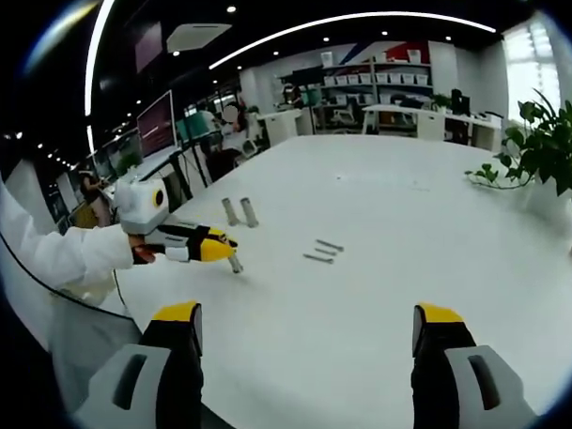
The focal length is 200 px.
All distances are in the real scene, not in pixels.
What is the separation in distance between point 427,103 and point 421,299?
12.354ft

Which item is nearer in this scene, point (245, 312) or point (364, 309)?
point (364, 309)

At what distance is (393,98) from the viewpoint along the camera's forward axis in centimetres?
370.3

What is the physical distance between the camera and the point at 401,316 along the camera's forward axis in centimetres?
19.5

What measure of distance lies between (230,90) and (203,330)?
6.288 meters

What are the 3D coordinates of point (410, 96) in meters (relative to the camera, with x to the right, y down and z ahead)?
(2.853, -2.811, 3.399)

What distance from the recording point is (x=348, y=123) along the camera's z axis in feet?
13.049

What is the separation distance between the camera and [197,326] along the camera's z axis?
8.3 centimetres

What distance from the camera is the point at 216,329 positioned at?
0.775 ft

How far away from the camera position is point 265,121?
3.426m

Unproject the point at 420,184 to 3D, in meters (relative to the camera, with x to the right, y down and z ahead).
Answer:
(0.355, -0.083, 0.444)

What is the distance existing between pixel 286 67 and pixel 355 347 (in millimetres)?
6358

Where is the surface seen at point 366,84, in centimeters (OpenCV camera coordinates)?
(193.4, -325.7, 389.4)

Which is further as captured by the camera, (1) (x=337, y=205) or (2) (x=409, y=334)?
(1) (x=337, y=205)

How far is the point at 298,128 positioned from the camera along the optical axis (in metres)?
3.802

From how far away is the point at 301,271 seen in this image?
30.1 centimetres

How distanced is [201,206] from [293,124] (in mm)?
3364

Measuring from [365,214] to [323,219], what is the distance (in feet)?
0.291

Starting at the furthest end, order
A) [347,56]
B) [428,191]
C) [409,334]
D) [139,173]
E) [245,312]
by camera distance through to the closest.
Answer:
[347,56] → [139,173] → [428,191] → [245,312] → [409,334]

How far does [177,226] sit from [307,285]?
21.1 centimetres

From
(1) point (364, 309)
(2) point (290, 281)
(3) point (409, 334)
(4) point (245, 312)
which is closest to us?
(3) point (409, 334)

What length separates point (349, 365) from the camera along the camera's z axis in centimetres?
16.4

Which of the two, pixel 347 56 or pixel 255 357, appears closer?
pixel 255 357
